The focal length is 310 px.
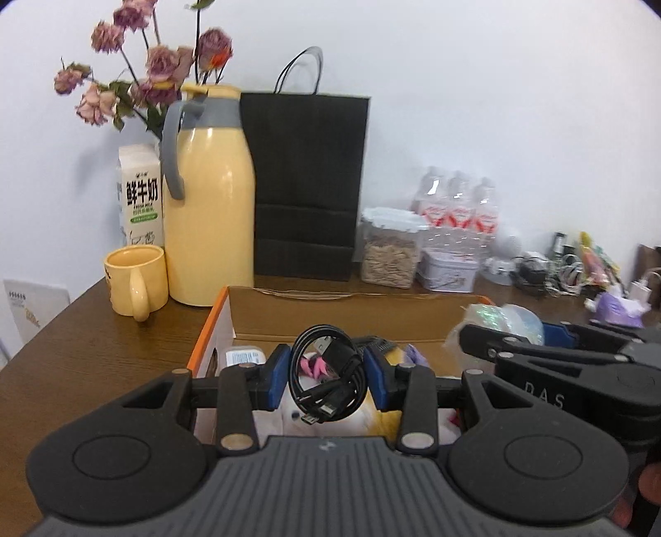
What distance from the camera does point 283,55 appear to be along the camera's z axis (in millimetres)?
501

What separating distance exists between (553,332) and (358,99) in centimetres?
43.5

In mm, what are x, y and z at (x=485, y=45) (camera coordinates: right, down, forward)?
(355, -520, 481)

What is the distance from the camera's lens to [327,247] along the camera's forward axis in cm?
54.1

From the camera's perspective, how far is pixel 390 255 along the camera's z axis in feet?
1.744

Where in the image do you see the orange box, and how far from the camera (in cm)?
(209, 326), 25.6 cm

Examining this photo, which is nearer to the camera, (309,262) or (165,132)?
(165,132)

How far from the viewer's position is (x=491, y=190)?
589 millimetres

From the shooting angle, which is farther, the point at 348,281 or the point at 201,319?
the point at 348,281

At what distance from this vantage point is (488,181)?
1.921 ft

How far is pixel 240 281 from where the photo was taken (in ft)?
1.472

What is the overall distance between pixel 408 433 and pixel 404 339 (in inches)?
13.28

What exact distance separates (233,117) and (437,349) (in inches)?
16.42

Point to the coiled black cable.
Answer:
(326, 380)

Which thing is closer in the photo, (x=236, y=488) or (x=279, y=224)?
(x=236, y=488)

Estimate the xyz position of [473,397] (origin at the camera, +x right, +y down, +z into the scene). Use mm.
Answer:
(42, 35, 77)

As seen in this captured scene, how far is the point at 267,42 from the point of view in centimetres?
48.7

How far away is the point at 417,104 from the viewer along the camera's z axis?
1.797ft

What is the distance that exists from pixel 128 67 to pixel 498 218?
935mm
